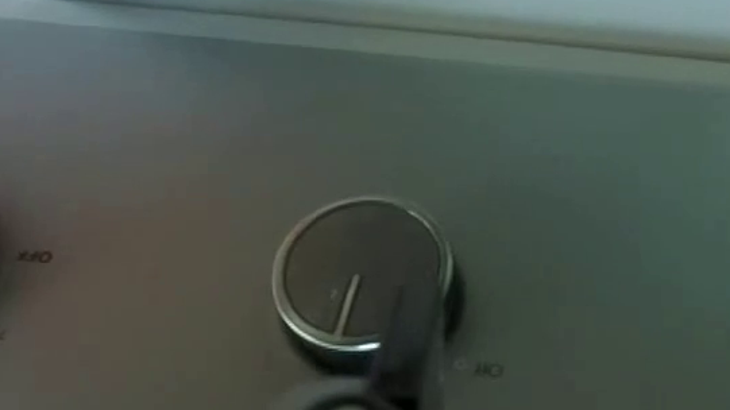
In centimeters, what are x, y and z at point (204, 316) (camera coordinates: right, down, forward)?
(-4.5, 3.2, 29.2)

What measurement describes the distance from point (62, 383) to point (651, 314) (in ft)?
0.54

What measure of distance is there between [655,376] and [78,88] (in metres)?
0.22

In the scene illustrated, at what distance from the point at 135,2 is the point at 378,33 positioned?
9.4cm

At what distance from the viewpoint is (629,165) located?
302 mm

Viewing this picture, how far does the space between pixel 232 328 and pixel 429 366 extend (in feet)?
0.53

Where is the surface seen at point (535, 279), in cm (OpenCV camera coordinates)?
(4.9, 2.2, 28.2)

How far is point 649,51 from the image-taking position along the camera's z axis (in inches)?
13.45

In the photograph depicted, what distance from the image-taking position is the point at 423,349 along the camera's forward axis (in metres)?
0.13

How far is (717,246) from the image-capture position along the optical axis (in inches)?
10.99

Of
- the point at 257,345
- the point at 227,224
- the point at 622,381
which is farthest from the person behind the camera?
the point at 227,224

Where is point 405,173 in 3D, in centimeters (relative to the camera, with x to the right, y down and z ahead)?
(1.3, -1.0, 31.2)

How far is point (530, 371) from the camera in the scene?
265 mm

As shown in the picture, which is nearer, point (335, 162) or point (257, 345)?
point (257, 345)

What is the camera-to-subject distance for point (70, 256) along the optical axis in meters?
0.31

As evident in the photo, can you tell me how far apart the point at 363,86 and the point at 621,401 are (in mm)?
141

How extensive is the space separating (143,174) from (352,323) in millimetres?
100

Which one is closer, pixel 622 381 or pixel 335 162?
pixel 622 381

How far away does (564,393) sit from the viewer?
259 mm

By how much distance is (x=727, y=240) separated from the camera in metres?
0.28

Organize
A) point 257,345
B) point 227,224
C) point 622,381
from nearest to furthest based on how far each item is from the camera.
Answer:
point 622,381 < point 257,345 < point 227,224

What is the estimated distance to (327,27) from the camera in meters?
0.36

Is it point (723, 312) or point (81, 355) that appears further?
point (81, 355)
